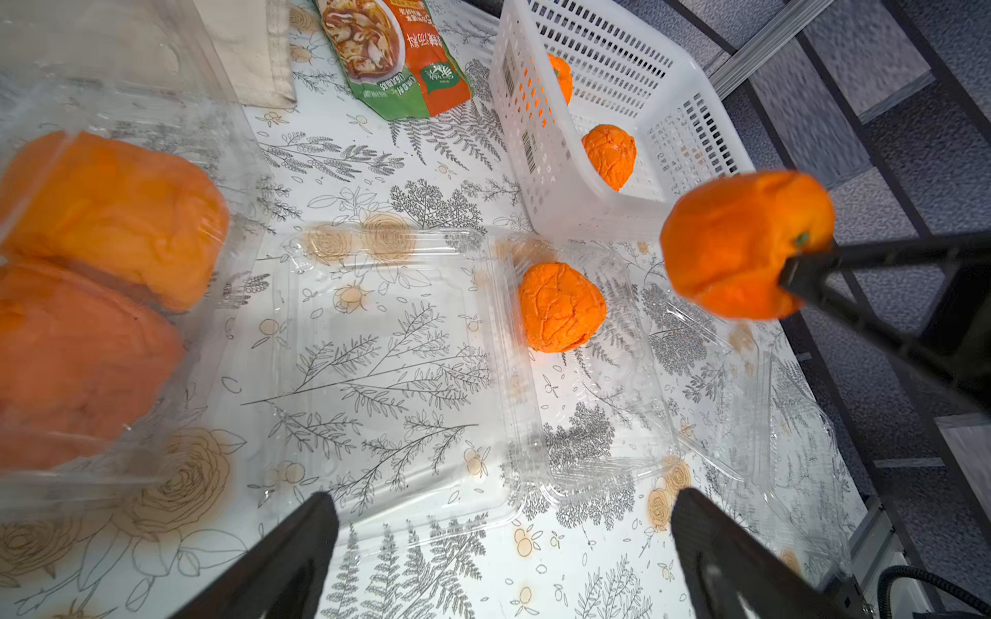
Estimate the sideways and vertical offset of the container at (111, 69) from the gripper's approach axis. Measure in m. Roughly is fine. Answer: 0.22 m to the left, 0.11 m up
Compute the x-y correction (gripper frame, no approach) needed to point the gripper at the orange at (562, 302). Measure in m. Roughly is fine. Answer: 0.05 m to the right, 0.02 m down
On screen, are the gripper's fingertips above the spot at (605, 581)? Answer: yes
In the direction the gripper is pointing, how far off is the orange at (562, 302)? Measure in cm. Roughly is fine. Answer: 16 cm
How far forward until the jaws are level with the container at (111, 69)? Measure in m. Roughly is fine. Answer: 0.17 m
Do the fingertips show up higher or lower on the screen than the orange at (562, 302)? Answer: lower
